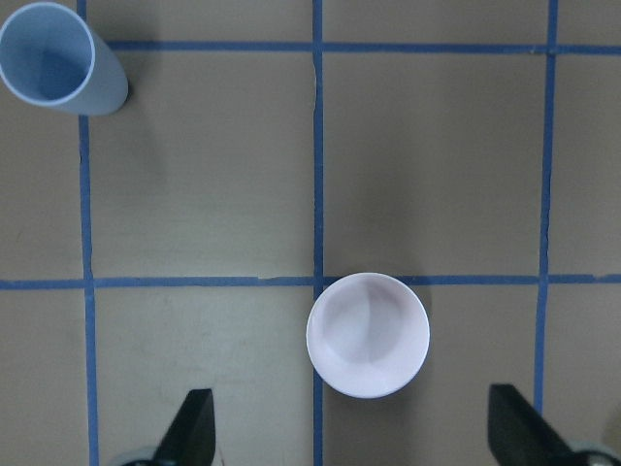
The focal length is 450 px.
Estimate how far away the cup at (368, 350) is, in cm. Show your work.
Real size ~ 12.0 cm
Endpoints: (368, 273), (368, 397)
Size in pixels = 397 - 273 = 124 px
Distance = focal length * real size / size in pixels = 450 * 12.0 / 124 = 43.5 cm
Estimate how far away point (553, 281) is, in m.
0.476
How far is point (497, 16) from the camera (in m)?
0.456
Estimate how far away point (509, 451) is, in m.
0.129
